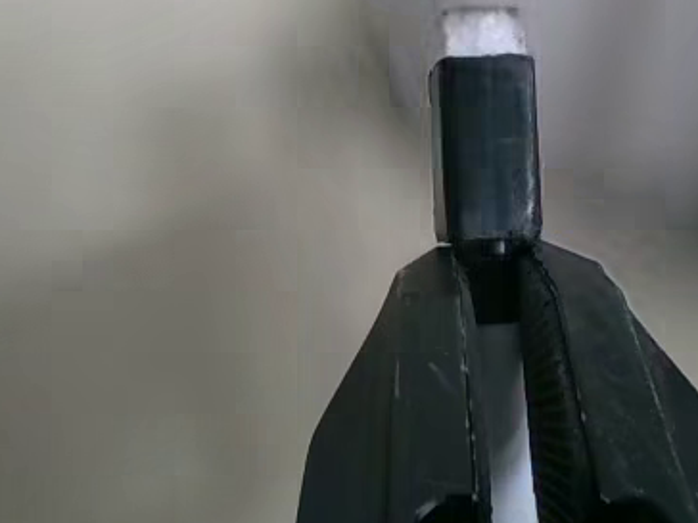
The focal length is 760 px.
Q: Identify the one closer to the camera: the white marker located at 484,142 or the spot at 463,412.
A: From the camera's viewpoint, the closer of the white marker located at 484,142 and the spot at 463,412 is the spot at 463,412.
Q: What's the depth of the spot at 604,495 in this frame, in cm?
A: The image puts the spot at 604,495 at a depth of 5.8 centimetres.
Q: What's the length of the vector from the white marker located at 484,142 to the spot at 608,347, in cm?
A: The segment joining the white marker located at 484,142 and the spot at 608,347 has a length of 3.4 centimetres.
